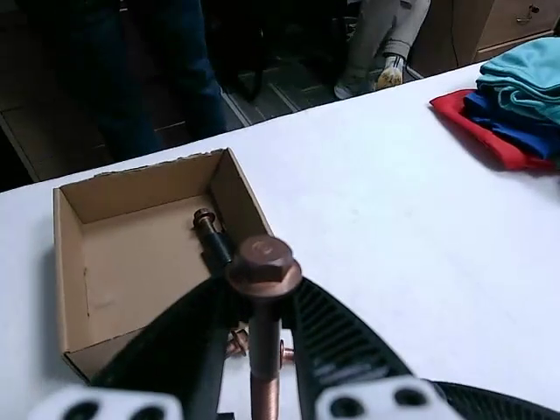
How much more depth does point (147,129) have than point (3,367)? Tell me briefly.
About 63.5 centimetres.
Say the depth of point (301,169). Tell me briefly.
Roughly 42.7 centimetres from the viewpoint.
How far does the camera sit from point (218,196)? Answer in a sentence.
It's about 37.4 centimetres away.
